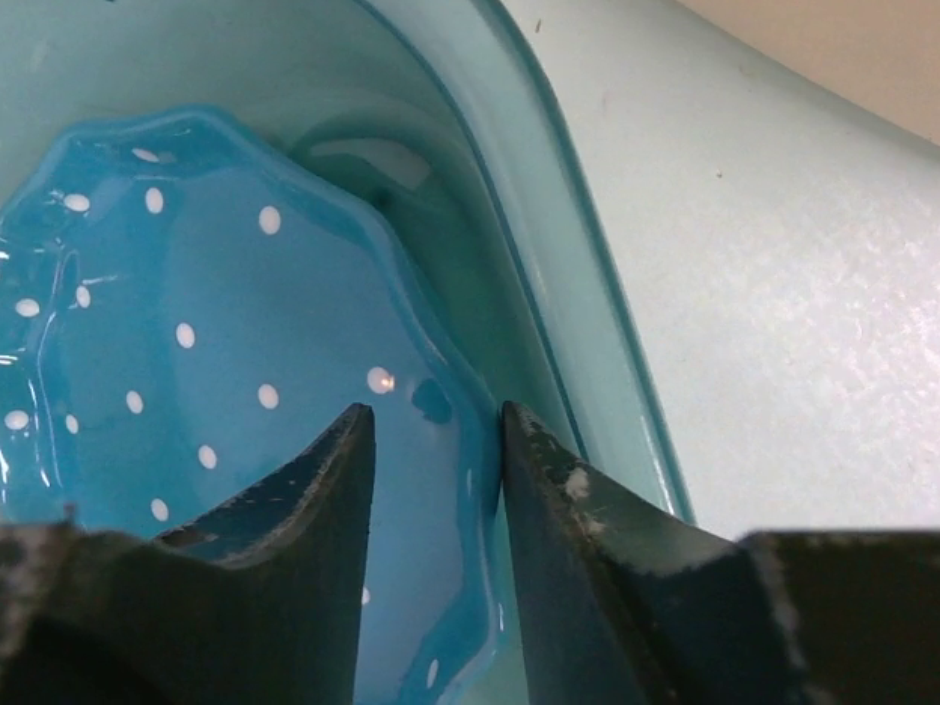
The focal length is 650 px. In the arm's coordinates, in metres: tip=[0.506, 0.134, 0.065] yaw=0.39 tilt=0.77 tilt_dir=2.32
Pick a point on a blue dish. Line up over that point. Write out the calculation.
Blue dish: pixel (204, 302)
Spot straight below the gripper: (471, 395)
Gap right in the picture ≈ -0.089 m
Gap up in the picture ≈ 0.021 m
Picture right, in the arm's axes = (cos(yaw), sin(yaw)) = (cos(0.39), sin(0.39)) = (0.925, 0.380)
Picture up, in the arm's axes = (-sin(yaw), cos(yaw)) = (-0.380, 0.925)
Move = gap right * picture right + gap up * picture up = -0.089 * (0.925, 0.380) + 0.021 * (-0.380, 0.925) = (-0.090, -0.014) m
New position = tip + move = (0.506, 0.134) + (-0.090, -0.014) = (0.416, 0.120) m
Length of the move = sqrt((-0.090)^2 + (-0.014)^2) = 0.091 m
Already lined up (within 0.02 m)? 0.091 >= 0.02, so no
